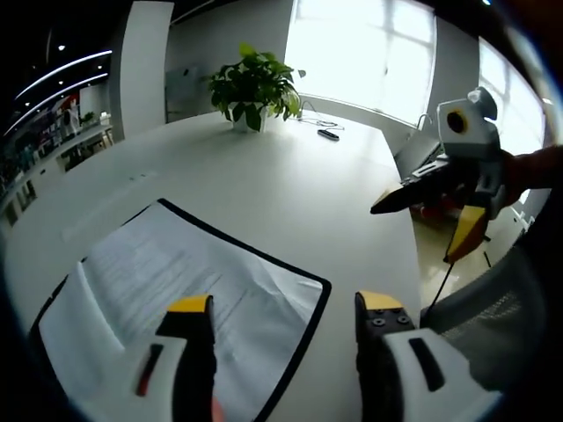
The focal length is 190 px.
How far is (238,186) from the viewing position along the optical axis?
34.7 cm

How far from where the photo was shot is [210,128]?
0.715 metres

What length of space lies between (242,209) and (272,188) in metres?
0.084

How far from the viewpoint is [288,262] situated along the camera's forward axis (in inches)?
8.73

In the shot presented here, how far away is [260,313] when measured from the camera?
155mm

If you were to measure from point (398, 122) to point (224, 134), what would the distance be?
1.947m

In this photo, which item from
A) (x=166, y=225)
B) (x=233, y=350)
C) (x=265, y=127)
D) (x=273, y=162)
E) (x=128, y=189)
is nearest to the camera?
(x=233, y=350)

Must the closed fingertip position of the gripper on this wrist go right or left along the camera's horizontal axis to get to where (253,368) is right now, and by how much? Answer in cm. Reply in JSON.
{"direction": "left", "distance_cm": 2.9}

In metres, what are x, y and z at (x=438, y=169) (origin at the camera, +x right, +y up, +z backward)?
(0.175, 0.048, -0.153)

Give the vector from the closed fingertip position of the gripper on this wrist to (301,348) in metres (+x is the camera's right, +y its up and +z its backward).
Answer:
(0.012, -0.069, -0.022)

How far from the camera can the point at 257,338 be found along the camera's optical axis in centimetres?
13.5

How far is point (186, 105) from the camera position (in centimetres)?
245.4

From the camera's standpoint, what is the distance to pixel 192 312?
0.078m

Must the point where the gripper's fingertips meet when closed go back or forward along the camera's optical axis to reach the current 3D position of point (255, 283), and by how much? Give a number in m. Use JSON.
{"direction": "forward", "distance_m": 0.064}

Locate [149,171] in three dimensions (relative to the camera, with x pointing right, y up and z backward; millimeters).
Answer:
(-342, 100, -372)

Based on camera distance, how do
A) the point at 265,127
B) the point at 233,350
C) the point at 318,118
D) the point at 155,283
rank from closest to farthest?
the point at 233,350 → the point at 155,283 → the point at 265,127 → the point at 318,118

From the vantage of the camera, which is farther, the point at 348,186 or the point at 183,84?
the point at 183,84

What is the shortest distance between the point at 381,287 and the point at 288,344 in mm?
137

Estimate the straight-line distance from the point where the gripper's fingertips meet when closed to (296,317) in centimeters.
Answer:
5.7

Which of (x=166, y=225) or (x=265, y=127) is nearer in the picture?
(x=166, y=225)

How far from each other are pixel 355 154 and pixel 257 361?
25.83 inches

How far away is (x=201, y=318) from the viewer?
7.4 cm

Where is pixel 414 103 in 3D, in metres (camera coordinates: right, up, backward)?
(1.482, 1.226, -1.445)

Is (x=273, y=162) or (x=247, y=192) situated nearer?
(x=247, y=192)

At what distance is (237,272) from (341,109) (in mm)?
2163

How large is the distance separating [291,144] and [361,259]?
1.547 ft

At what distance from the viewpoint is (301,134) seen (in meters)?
0.719
